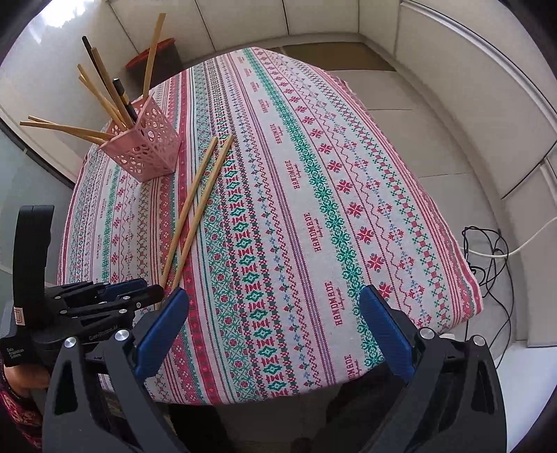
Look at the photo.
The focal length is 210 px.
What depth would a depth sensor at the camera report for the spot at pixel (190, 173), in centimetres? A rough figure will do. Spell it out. Twenty-seven centimetres.
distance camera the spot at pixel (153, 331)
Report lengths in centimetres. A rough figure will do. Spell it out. Seven centimetres.
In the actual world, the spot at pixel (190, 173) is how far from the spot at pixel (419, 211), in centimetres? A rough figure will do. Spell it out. Twenty-nine centimetres.
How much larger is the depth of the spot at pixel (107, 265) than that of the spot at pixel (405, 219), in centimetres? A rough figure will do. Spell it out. Four centimetres.
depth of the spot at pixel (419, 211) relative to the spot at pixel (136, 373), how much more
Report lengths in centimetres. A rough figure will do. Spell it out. Fifteen centimetres.
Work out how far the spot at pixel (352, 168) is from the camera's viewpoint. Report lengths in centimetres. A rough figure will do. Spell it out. Twenty-three centimetres.
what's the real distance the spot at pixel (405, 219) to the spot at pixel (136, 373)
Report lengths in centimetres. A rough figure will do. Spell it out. Twenty-five centimetres.
